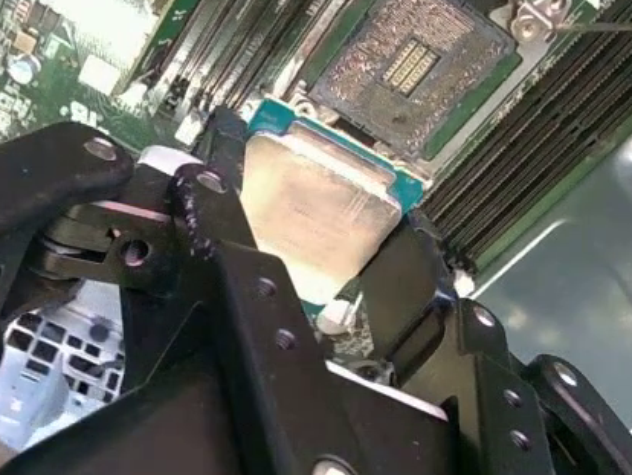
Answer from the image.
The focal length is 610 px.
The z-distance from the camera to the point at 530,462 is 3.3in.
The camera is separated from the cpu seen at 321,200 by 5.7in.
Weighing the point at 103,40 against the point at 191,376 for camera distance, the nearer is the point at 191,376.
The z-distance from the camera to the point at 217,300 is 3.2in.
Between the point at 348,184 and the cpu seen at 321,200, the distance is 0.3in.
